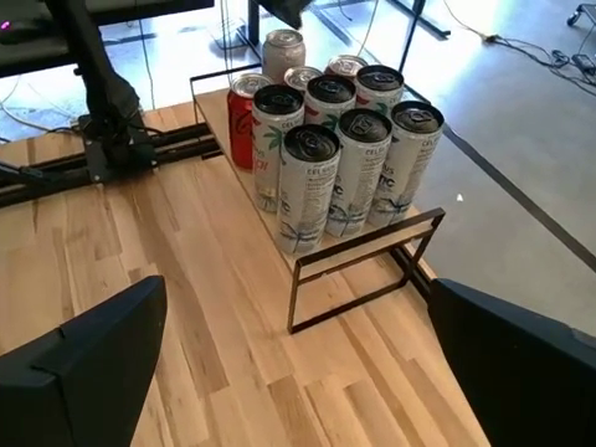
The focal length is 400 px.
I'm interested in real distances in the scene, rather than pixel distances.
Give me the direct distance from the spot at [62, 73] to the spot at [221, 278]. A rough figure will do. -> 2.4 m
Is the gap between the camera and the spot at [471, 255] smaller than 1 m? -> Nope
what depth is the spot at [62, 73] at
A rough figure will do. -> 2.4 m
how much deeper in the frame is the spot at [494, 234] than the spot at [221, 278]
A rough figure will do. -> 1.3 m
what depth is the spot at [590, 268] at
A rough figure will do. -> 1.8 m
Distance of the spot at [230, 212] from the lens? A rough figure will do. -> 0.7 m
